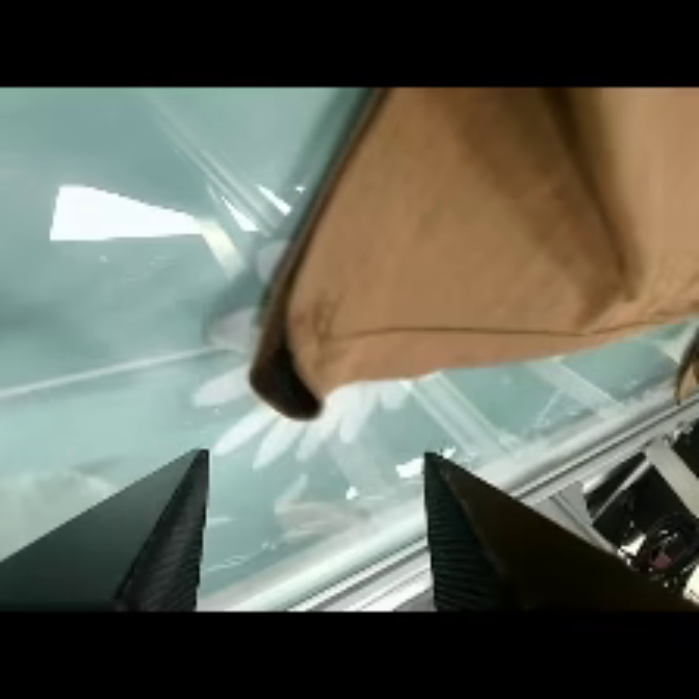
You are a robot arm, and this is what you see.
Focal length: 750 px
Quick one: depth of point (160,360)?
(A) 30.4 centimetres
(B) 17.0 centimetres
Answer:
B
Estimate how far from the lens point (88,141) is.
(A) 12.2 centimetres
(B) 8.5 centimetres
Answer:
A
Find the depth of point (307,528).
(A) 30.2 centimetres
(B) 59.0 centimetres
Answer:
A
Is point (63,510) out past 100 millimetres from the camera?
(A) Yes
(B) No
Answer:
A
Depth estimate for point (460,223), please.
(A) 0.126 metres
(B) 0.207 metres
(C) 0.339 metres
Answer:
B
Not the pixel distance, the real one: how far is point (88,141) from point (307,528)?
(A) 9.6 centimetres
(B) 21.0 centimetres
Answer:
B
